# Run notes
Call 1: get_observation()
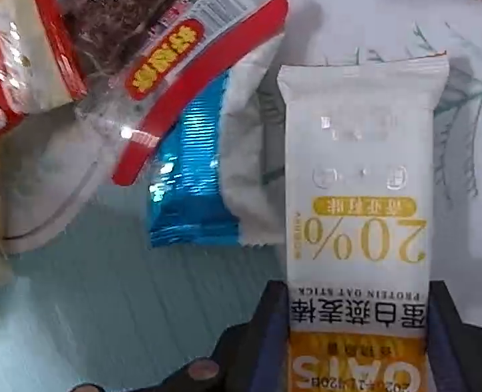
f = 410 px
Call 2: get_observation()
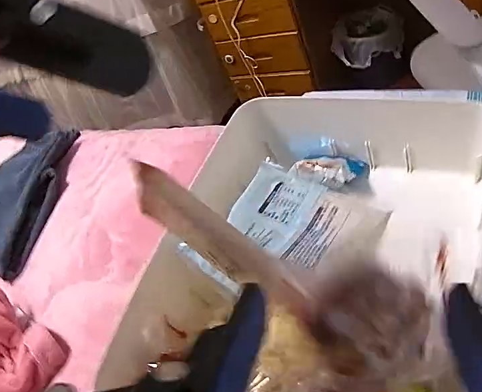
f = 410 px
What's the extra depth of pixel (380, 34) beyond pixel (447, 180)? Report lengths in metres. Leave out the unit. 0.987
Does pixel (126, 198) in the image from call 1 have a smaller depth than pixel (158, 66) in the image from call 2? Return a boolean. True
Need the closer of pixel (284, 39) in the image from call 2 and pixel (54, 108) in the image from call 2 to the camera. pixel (284, 39) in the image from call 2
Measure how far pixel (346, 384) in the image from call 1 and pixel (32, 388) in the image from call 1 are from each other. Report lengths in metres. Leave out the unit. 0.174
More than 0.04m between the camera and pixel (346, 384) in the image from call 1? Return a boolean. True
